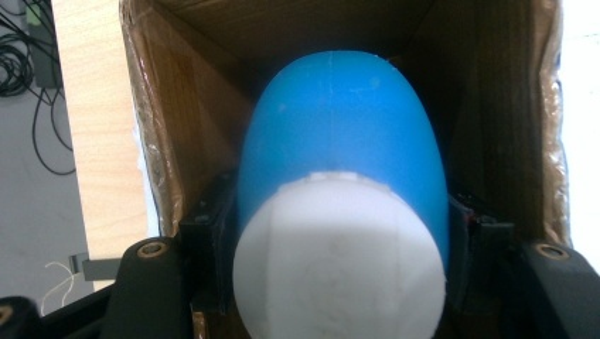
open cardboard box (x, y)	[177, 106]
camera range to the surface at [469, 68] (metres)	0.099
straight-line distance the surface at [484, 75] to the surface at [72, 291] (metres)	1.438
